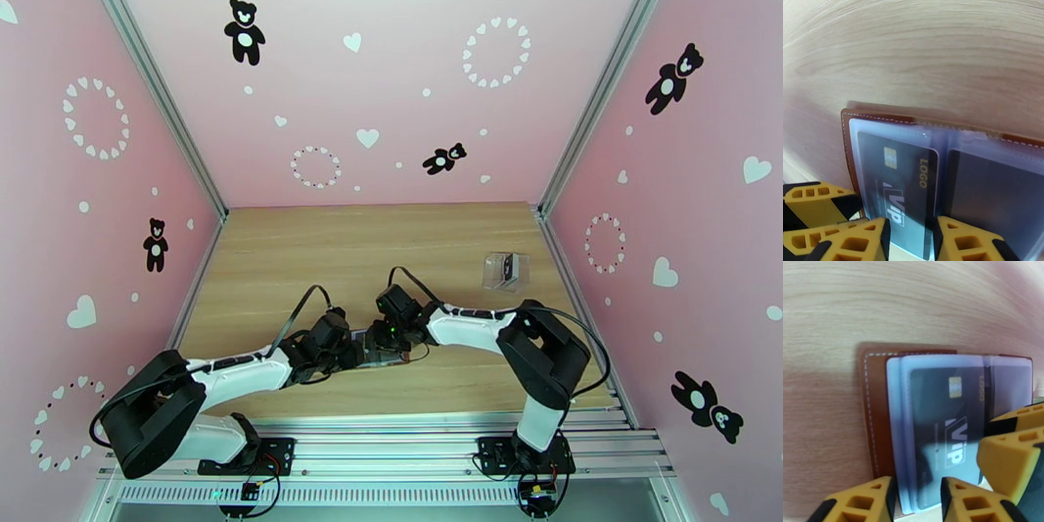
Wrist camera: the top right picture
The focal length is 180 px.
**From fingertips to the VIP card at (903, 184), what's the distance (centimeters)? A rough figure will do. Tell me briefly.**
Roughly 2 cm.

